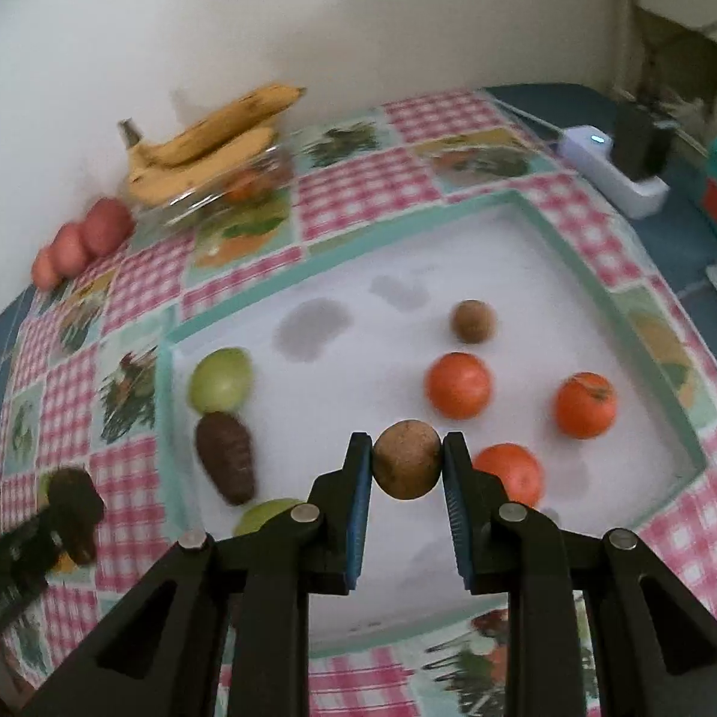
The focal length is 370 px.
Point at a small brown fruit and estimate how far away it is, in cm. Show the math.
Location: (472, 321)
Edge pixels: (450, 322), (496, 322)
Apparent size = 496 - 450 = 46 px
Actual size ≈ 2.7 cm
Depth = focal length × actual size / apparent size = 370 × 2.7 / 46 = 21.7 cm
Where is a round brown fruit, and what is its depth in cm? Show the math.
Location: (408, 465)
Edge pixels: (406, 420), (406, 500)
Apparent size = 500 - 420 = 80 px
Actual size ≈ 2.6 cm
Depth = focal length × actual size / apparent size = 370 × 2.6 / 80 = 12.0 cm
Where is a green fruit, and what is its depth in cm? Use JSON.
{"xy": [222, 378], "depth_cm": 20.9}
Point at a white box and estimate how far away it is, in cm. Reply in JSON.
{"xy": [611, 173], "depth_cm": 26.4}
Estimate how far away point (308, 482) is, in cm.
20.1
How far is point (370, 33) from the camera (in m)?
0.33
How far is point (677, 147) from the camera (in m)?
0.32
